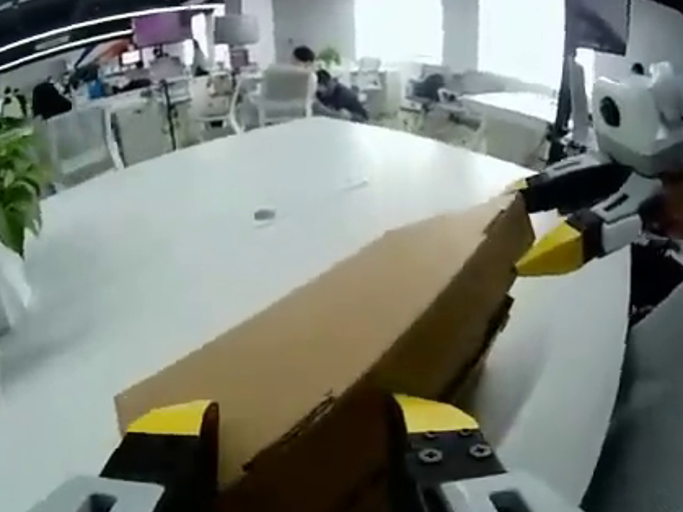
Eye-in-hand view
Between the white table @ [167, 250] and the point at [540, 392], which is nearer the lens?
The point at [540, 392] is nearer.

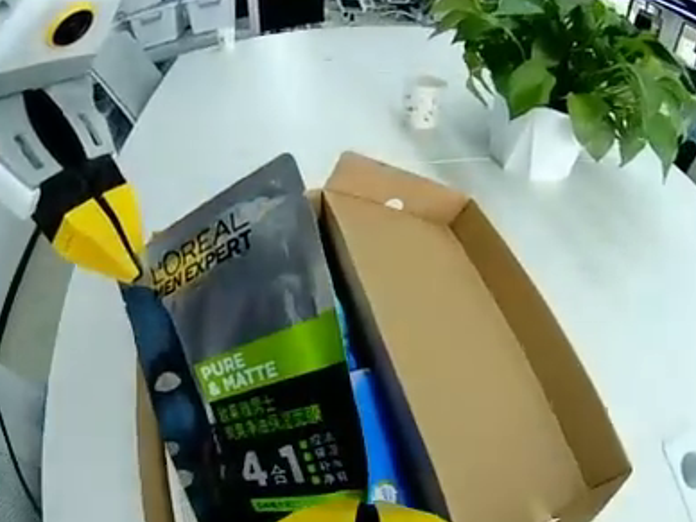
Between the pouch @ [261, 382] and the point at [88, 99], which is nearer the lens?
The pouch @ [261, 382] is nearer.

